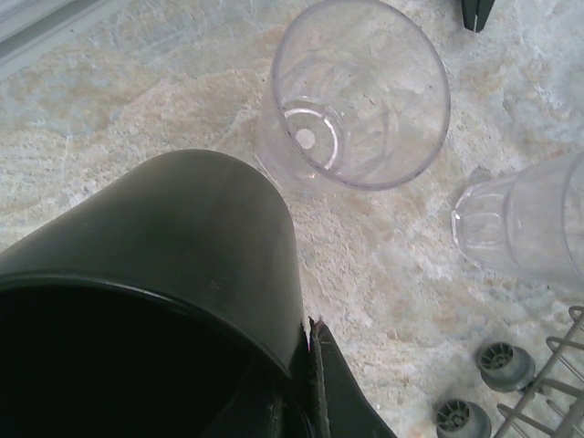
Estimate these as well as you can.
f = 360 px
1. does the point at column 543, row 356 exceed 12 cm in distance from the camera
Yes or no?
Yes
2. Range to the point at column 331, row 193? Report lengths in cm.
24.0 cm
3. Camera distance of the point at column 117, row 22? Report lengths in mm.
208 mm
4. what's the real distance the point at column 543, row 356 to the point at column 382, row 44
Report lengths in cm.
27.5 cm
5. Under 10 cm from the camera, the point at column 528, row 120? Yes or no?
No
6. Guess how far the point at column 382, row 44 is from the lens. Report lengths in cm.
17.2 cm
